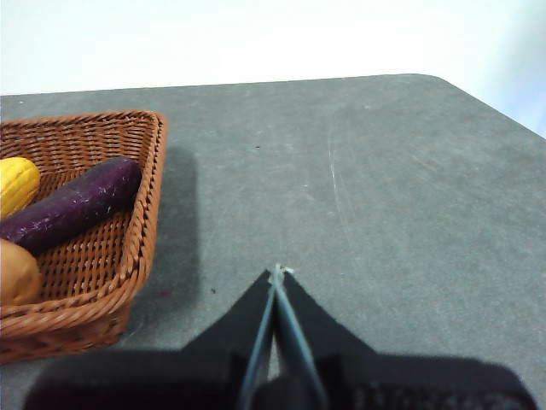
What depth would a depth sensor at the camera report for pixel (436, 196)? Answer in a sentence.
The camera is 0.39 meters from pixel (436, 196).
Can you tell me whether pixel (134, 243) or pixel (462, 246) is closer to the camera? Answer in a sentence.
Pretty sure it's pixel (134, 243).
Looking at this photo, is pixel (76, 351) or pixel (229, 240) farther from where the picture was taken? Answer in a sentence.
The farther one is pixel (229, 240).
